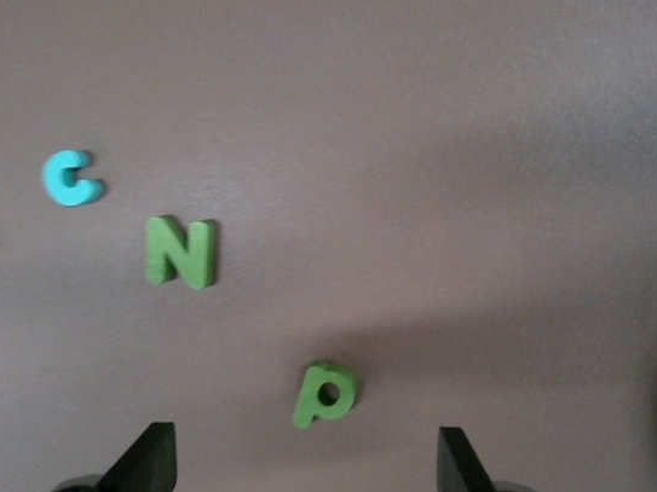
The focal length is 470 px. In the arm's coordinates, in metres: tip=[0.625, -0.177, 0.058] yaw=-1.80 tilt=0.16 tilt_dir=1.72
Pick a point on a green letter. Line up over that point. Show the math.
Green letter: pixel (172, 256)
Where the gripper would land: (332, 388)
Gap right in the picture ≈ -0.071 m
Gap up in the picture ≈ 0.062 m
Picture right, in the arm's axes = (cos(yaw), sin(yaw)) = (cos(-1.80), sin(-1.80)) = (-0.227, -0.974)
Picture up, in the arm's axes = (-sin(yaw), cos(yaw)) = (0.974, -0.227)
Move = gap right × picture right + gap up × picture up = -0.071 × (-0.227, -0.974) + 0.062 × (0.974, -0.227) = (0.077, 0.055) m
Target = tip + move = (0.625, -0.177) + (0.077, 0.055) = (0.702, -0.122) m
Length of the move = √(0.077² + 0.055²) = 0.095 m
Already lined up (within 0.02 m)? 0.095 ≥ 0.02, so no
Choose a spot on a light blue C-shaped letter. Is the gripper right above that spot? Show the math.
Light blue C-shaped letter: pixel (68, 190)
Where the gripper would land: (332, 388)
Gap right in the picture ≈ -0.121 m
Gap up in the picture ≈ 0.094 m
Picture right, in the arm's axes = (cos(yaw), sin(yaw)) = (cos(-1.80), sin(-1.80)) = (-0.227, -0.974)
Picture up, in the arm's axes = (-sin(yaw), cos(yaw)) = (0.974, -0.227)
Move = gap right × picture right + gap up × picture up = -0.121 × (-0.227, -0.974) + 0.094 × (0.974, -0.227) = (0.119, 0.097) m
Target = tip + move = (0.625, -0.177) + (0.119, 0.097) = (0.744, -0.080) m
Length of the move = √(0.119² + 0.097²) = 0.154 m
Lined up (within 0.02 m)? 0.154 ≥ 0.02, so no
